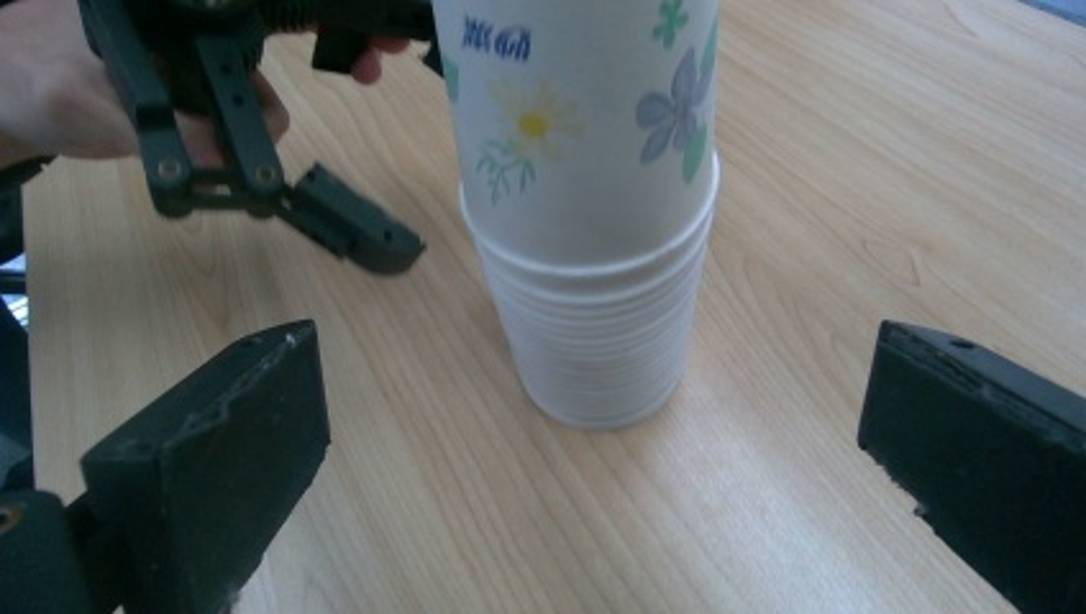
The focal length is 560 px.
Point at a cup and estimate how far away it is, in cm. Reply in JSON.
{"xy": [577, 75], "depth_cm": 10.1}
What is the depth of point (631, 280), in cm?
14.5
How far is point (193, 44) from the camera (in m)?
0.157
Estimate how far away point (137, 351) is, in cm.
28.6
